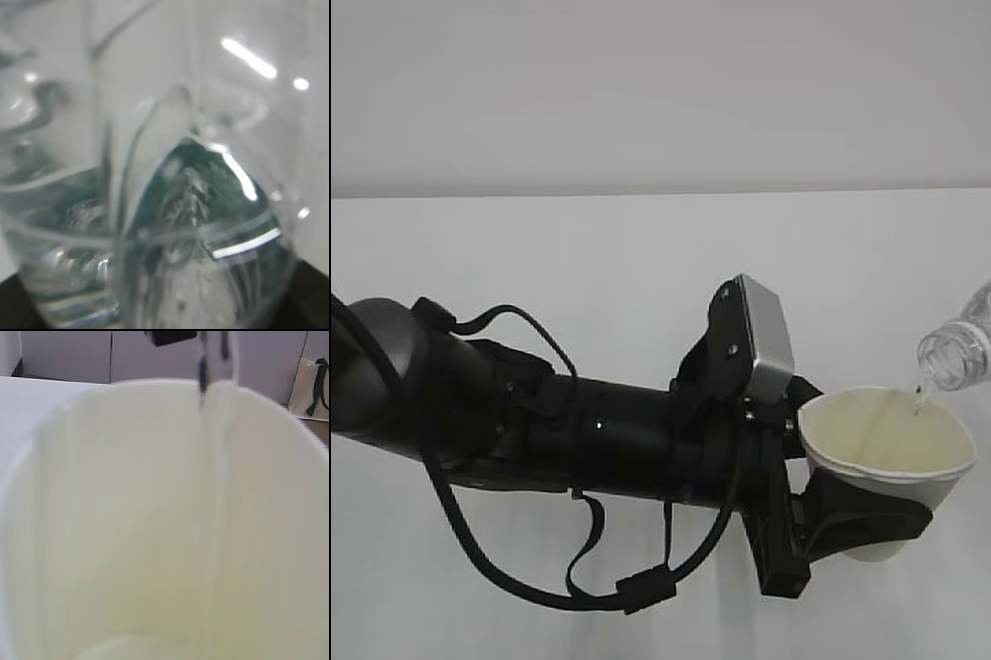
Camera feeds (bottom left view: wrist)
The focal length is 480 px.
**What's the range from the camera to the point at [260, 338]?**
approx. 203 cm

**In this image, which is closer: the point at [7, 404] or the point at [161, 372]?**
the point at [7, 404]

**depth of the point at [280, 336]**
approx. 204 cm

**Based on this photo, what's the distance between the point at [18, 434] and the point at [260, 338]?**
approx. 184 cm

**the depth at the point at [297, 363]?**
approx. 211 cm

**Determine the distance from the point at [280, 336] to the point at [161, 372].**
approx. 53 cm

